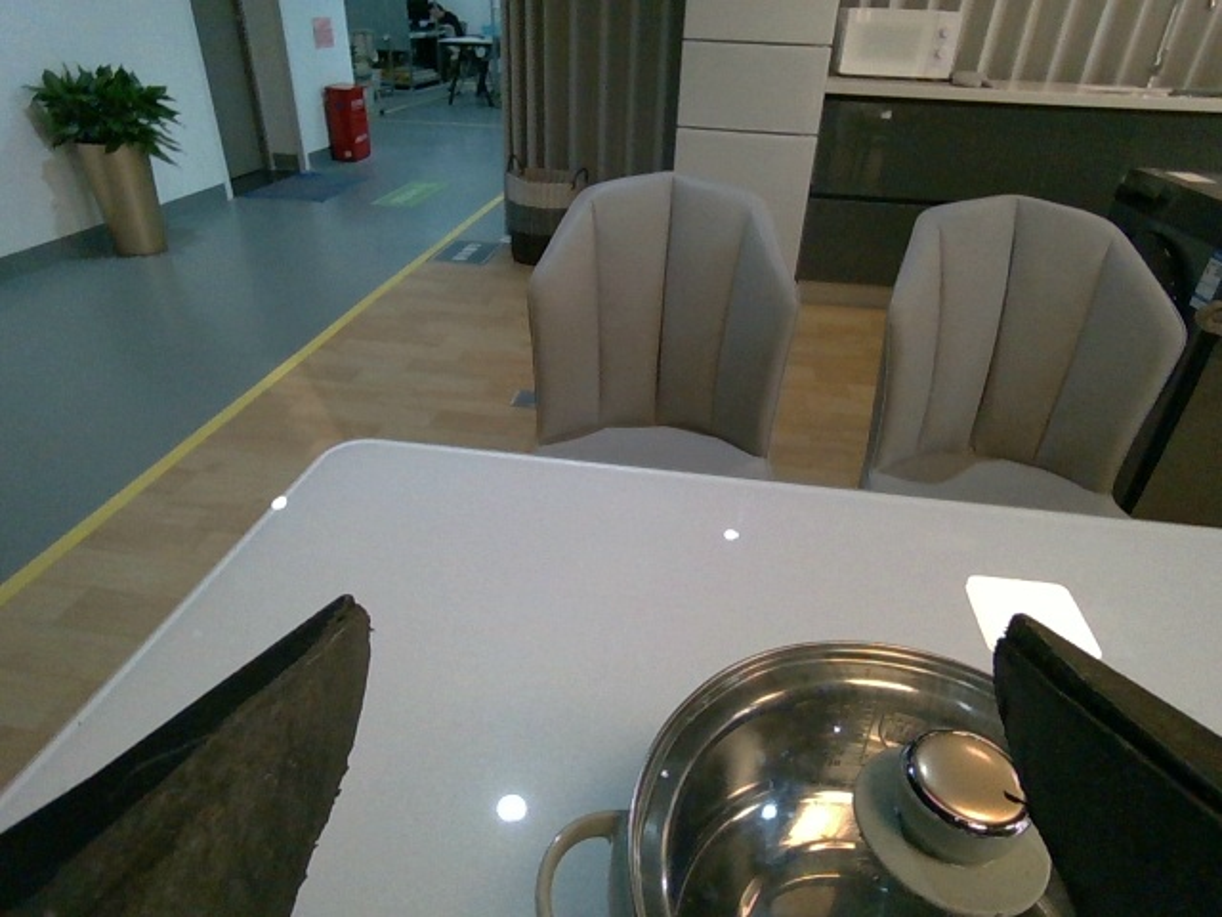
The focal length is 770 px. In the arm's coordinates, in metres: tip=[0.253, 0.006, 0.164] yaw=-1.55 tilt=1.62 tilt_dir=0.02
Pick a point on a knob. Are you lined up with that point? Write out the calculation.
Knob: at (965, 782)
Going straight down, the gripper lands: below the image
Gap right in the image ≈ 0.122 m
Gap up in the image ≈ 0.107 m
Image right, in the arm's axes = (cos(yaw), sin(yaw)) = (cos(-1.55), sin(-1.55)) = (0.021, -1.000)
Image up, in the arm's axes = (-sin(yaw), cos(yaw)) = (1.000, 0.021)
Move = gap right × image right + gap up × image up = 0.122 × (0.021, -1.000) + 0.107 × (1.000, 0.021) = (0.110, -0.120) m
Goal = tip + move = (0.253, 0.006) + (0.110, -0.120) = (0.363, -0.114) m
Length of the move = √(0.110² + (-0.120)²) = 0.163 m
Lined up (within 0.02 m)? 0.163 ≥ 0.02, so no
